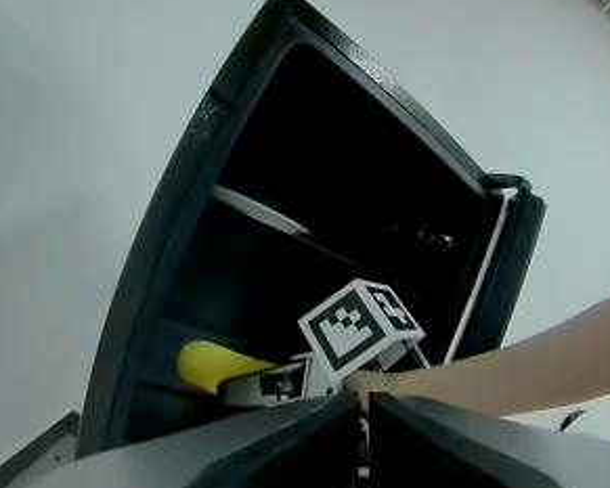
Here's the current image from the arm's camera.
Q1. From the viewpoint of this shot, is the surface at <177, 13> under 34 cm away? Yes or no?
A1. no

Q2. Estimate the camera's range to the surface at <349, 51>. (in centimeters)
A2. approximately 25.0 cm

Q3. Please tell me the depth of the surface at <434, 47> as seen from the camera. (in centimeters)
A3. approximately 95.7 cm

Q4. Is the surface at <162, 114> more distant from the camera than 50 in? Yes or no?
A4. no

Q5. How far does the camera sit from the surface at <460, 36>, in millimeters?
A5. approximately 960 mm

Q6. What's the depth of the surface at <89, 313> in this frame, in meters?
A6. approximately 0.672 m

